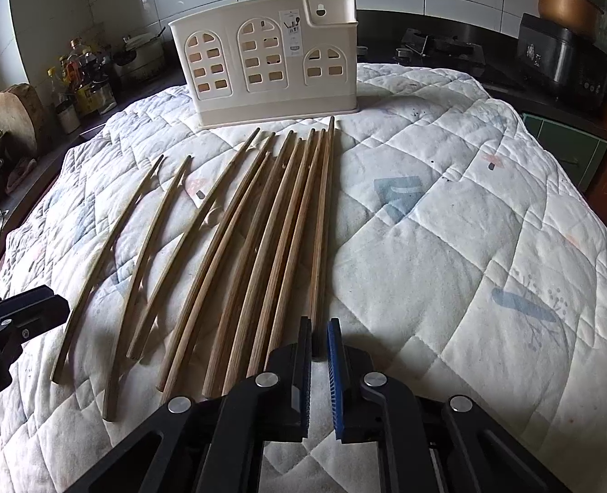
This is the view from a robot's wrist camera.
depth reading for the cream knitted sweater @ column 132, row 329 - cream knitted sweater not found
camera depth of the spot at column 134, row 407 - 0.109 m
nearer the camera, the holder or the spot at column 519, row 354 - the spot at column 519, row 354
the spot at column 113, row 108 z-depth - 0.621 m
